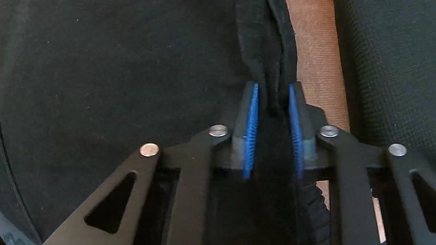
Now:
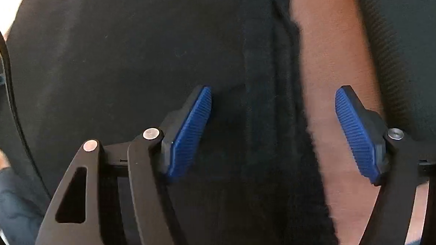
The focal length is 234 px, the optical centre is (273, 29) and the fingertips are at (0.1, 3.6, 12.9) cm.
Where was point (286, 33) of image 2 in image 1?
[277, 39]
